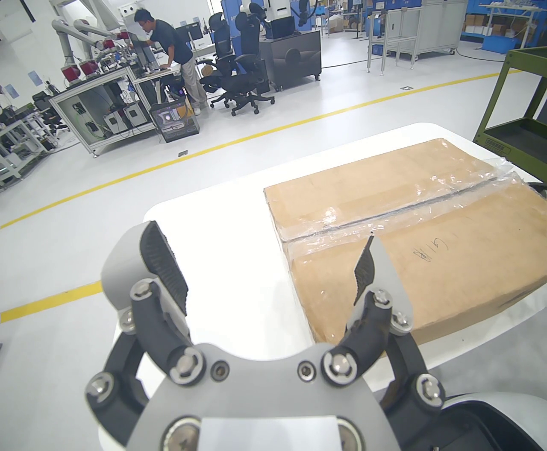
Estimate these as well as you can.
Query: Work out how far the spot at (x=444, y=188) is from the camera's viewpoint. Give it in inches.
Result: 9.5
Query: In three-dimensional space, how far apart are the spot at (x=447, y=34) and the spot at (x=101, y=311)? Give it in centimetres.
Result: 612.0
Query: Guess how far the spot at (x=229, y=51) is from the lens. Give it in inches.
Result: 120.1
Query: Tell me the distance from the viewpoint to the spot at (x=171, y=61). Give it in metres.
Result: 2.808
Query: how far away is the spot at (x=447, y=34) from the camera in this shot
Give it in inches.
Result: 124.4
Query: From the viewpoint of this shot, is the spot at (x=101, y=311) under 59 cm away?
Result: no
